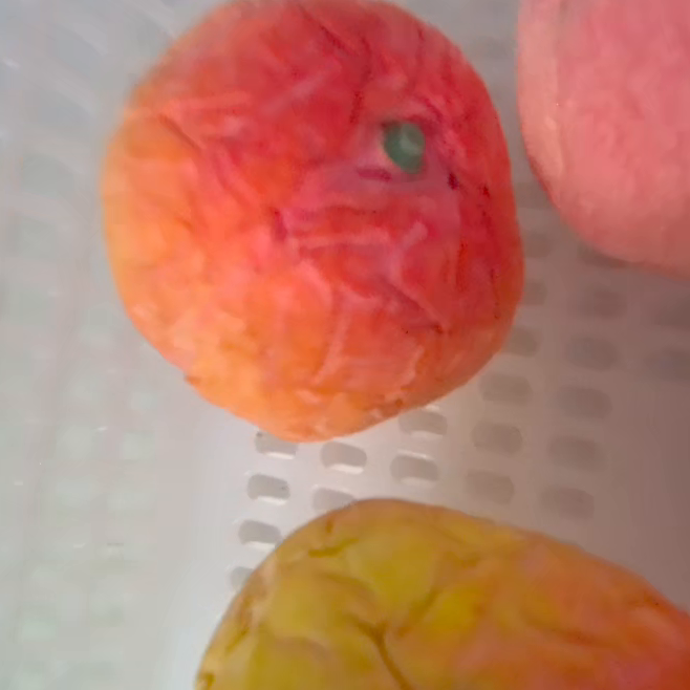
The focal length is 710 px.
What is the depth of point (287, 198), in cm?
9.0
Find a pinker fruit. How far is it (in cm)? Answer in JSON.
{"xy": [310, 210], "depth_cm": 9.1}
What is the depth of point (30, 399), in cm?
12.2
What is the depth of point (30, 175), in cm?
11.7
